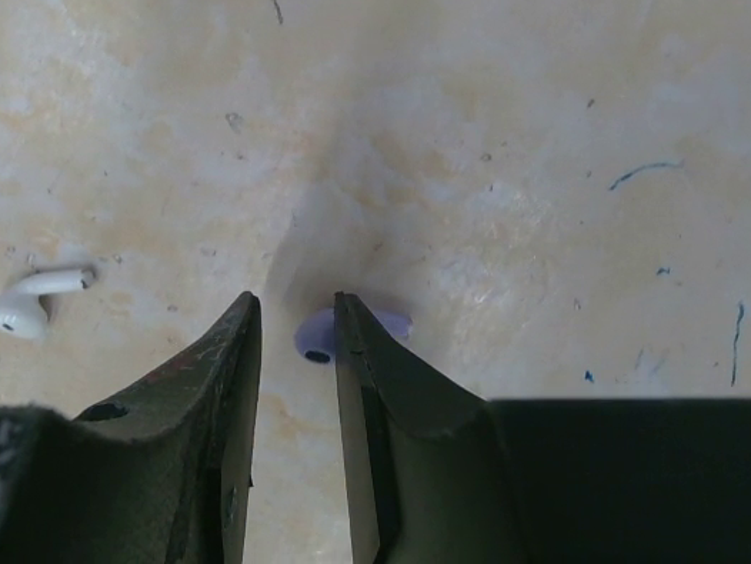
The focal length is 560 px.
- gripper tip distance to the purple earbud at [313, 336]: 16 millimetres.
